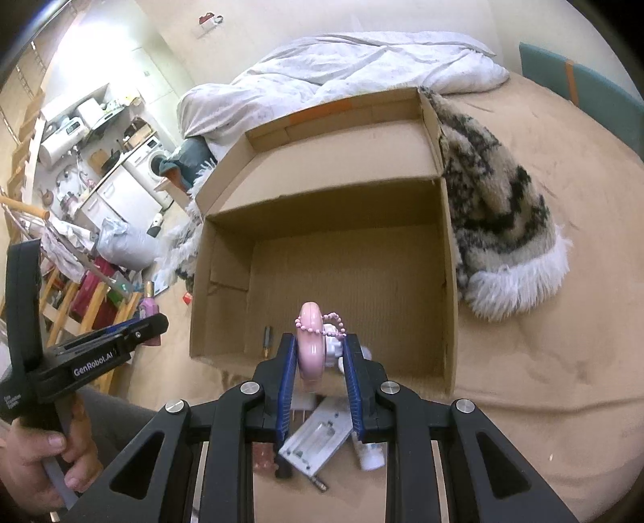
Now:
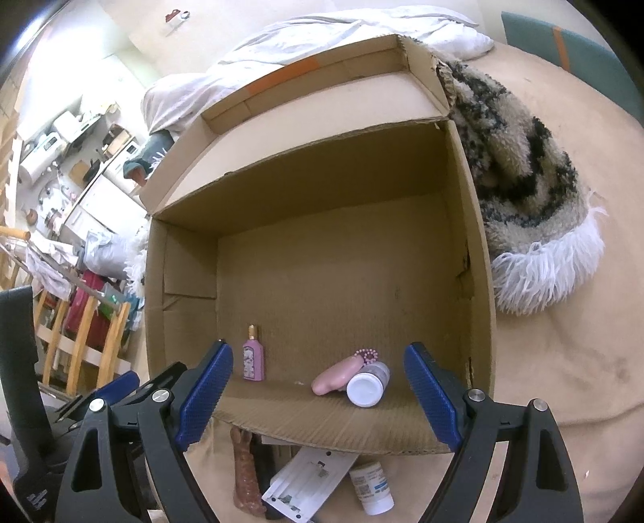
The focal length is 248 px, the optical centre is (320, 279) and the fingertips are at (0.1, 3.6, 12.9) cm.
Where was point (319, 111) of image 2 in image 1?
[349, 154]
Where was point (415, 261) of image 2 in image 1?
[412, 273]
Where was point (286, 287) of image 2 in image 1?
[310, 286]
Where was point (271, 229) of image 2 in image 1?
[301, 239]
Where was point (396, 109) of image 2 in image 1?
[406, 164]
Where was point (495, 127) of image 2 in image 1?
[484, 174]
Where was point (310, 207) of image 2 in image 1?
[334, 226]
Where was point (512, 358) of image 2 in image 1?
[483, 353]
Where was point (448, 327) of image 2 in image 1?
[432, 324]
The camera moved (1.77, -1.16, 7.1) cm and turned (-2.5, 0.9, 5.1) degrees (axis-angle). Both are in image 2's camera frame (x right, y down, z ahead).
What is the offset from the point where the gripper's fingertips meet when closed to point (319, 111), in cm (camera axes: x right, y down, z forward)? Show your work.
Match in image 1: (349, 154)
Lens distortion: too large to triangulate
Depth: about 17.3 cm
Right of the camera: about 0.0 cm
Down from the camera: about -14.0 cm
Offset = (right, down, depth) - fingertips = (0.0, -14.0, 17.3) - (0.1, 3.6, 12.9) = (-0.1, -17.6, 4.4) cm
Would closing now pinch that exact spot? no
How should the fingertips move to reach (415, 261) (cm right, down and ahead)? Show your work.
Match in image 1: (412, 273)
Lens distortion: too large to triangulate
Depth: about 20.4 cm
Right of the camera: about 8.3 cm
Down from the camera: about -1.6 cm
Offset = (right, down, depth) - fingertips = (8.3, -1.6, 20.4) - (0.1, 3.6, 12.9) = (8.2, -5.2, 7.5) cm
Would closing now pinch that exact spot? no
